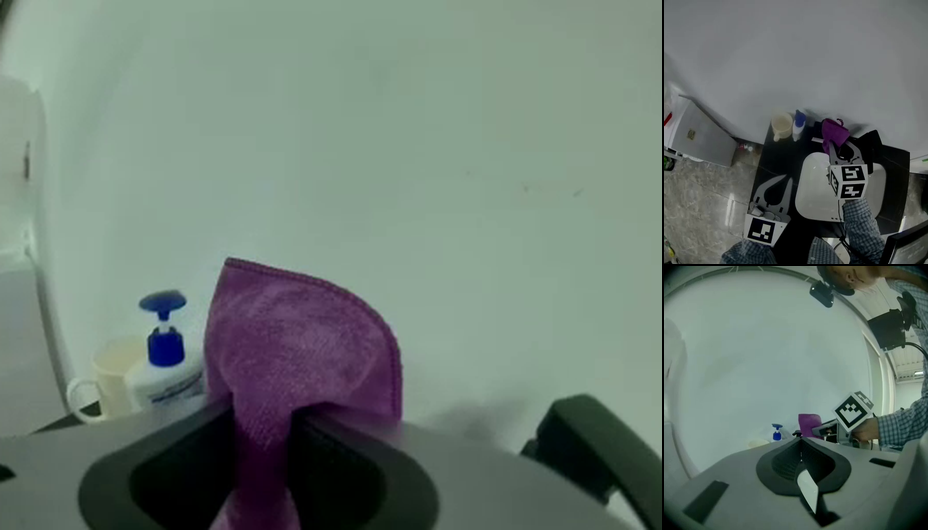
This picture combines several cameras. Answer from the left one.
From this vantage point, how far off is point (x=77, y=69)? Tell me briefly. Approximately 256 mm.
How far does the bunched purple cloth at pixel (x=304, y=341) lie from the point of view of this shot? Answer in a sentence. The camera is 98 mm from the bunched purple cloth at pixel (x=304, y=341).
Report the point-to-point distance between point (x=163, y=325) and the bunched purple cloth at pixel (x=304, y=341). Tell me briefly. Straight line: 148 mm.
How far is point (x=433, y=294) from me, looking through this camera? Tell me briefly. Maybe 166 mm.
How far is point (x=308, y=202) from where the picture was taken? Tell me briefly. Close to 180 mm.
Q: distance between point (x=433, y=294) and point (x=308, y=202)? Answer in a sentence. It's about 100 mm.
